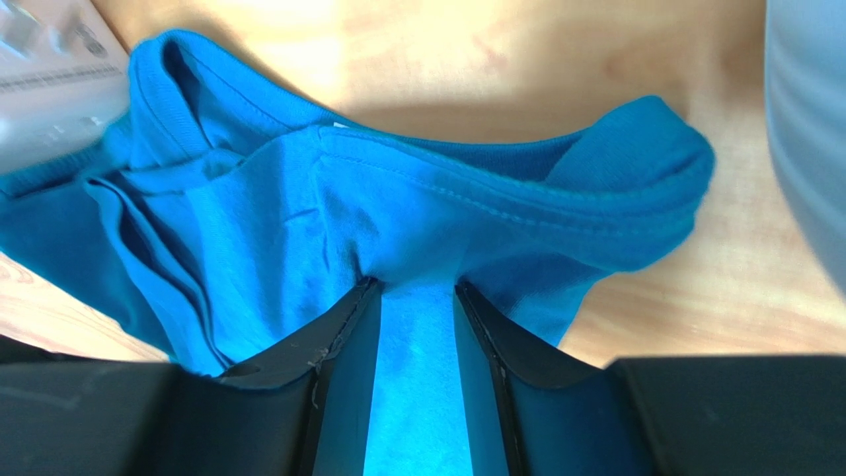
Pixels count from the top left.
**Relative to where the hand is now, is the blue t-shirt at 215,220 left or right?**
Aligning the TCP with the blue t-shirt at 215,220 requires a shift to the left.

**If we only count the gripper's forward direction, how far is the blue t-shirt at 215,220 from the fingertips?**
In the gripper's forward direction, the gap from the tips to the blue t-shirt at 215,220 measures 26 mm.

